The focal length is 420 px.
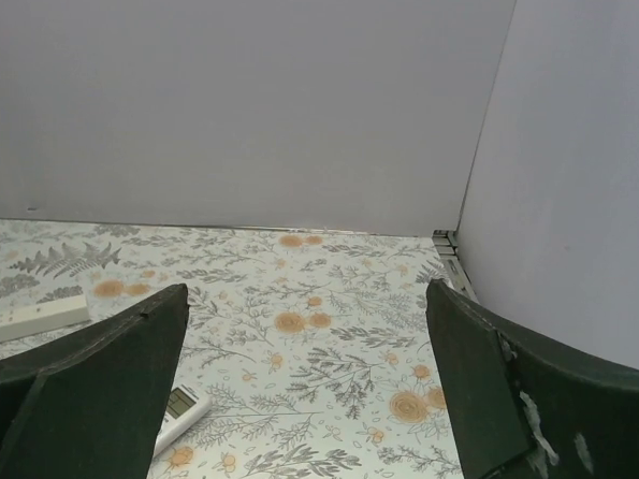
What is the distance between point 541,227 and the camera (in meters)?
0.511

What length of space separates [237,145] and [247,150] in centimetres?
1.8

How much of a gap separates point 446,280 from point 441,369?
21.40 inches

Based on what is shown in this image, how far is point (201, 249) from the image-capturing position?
0.685 m

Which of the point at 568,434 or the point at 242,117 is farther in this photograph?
the point at 242,117

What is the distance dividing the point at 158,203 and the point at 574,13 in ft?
2.187

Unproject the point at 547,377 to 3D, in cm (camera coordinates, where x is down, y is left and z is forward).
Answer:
(2.4, -4.0, 7.4)

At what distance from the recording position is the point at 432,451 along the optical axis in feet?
1.345

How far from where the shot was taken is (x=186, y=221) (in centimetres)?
77.3

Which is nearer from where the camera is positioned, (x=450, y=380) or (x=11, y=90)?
(x=450, y=380)

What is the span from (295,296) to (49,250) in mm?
403

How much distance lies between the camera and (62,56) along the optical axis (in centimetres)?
62.3

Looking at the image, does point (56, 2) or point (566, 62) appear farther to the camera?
point (56, 2)

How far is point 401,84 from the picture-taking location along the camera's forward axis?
25.93 inches

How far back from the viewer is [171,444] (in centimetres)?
39.7

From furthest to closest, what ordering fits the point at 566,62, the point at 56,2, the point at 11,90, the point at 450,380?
the point at 11,90 → the point at 56,2 → the point at 566,62 → the point at 450,380

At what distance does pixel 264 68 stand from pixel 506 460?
64.5cm

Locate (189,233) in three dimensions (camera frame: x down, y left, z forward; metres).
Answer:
(-0.010, 0.225, 0.726)

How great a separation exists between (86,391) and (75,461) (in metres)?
0.012

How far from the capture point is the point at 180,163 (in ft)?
2.349

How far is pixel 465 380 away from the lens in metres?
0.112

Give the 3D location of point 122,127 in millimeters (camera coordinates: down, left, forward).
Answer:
(-184, 322, 681)

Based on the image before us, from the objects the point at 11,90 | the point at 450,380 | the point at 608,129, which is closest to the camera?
the point at 450,380
